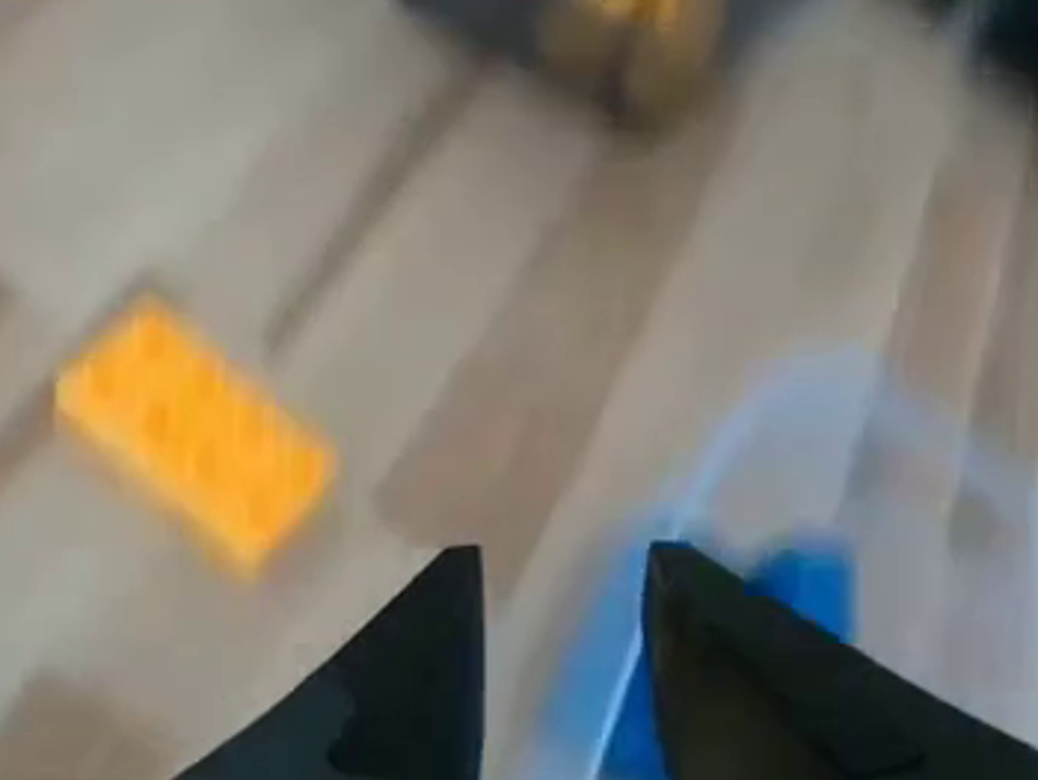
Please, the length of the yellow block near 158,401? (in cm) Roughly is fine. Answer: The longest side of the yellow block near 158,401 is approximately 6 cm.
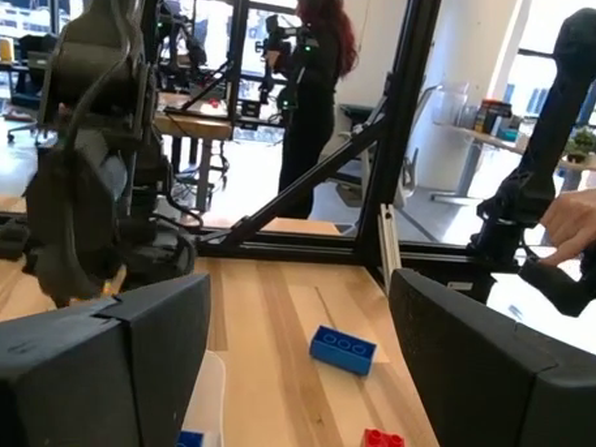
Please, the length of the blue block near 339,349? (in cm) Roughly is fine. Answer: The longest side of the blue block near 339,349 is approximately 6 cm.
